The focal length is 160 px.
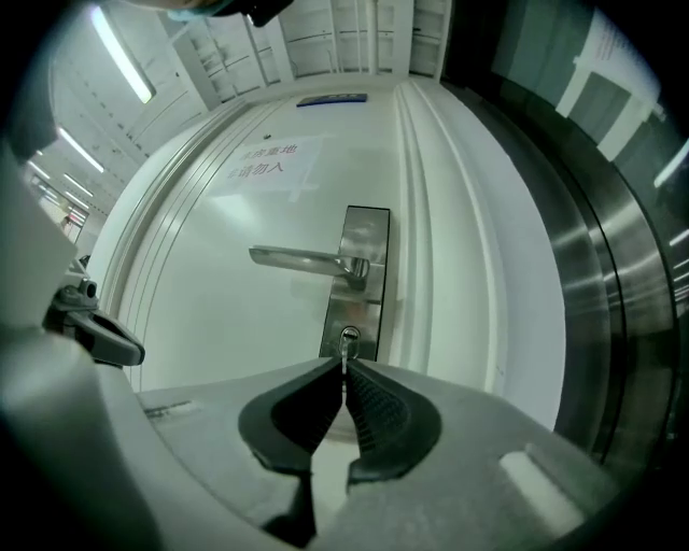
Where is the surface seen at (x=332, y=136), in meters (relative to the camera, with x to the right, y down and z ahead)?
(-0.035, -0.358, 0.347)

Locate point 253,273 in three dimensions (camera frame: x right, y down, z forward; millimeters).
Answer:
(-144, 1, 234)

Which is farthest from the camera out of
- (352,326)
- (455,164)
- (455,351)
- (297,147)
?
(297,147)

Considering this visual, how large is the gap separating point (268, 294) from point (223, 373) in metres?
0.144

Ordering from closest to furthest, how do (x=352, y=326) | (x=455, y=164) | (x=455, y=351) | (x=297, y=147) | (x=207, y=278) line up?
1. (x=455, y=351)
2. (x=352, y=326)
3. (x=455, y=164)
4. (x=207, y=278)
5. (x=297, y=147)

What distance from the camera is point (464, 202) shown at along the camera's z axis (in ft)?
0.598

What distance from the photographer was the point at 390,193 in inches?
10.20

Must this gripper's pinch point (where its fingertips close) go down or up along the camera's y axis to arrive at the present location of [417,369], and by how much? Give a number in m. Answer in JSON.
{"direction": "down", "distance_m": 0.044}

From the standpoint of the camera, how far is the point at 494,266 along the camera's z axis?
0.477ft

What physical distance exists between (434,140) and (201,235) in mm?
524

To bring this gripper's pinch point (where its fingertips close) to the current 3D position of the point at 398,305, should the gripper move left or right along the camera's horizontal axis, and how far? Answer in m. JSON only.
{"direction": "right", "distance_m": 0.069}

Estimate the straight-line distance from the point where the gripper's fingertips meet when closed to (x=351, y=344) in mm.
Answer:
79

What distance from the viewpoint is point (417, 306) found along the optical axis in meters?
0.167

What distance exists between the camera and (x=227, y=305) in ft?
0.726

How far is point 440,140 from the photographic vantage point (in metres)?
0.241

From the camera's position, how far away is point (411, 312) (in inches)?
6.61

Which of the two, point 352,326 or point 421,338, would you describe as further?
point 352,326

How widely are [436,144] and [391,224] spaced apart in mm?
205

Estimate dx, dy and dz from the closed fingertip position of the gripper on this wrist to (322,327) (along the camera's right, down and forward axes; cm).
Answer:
(-2.2, 1.5, 9.2)

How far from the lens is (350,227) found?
23.8 cm

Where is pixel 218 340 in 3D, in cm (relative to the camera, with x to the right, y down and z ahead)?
(-19.8, 10.4, 20.3)

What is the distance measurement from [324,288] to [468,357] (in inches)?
7.25

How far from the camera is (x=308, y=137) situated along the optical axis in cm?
35.8

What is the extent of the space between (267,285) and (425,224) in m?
0.237

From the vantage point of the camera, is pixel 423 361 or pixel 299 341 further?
pixel 299 341

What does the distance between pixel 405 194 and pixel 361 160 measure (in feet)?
0.483

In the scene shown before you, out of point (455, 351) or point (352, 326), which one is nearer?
point (455, 351)
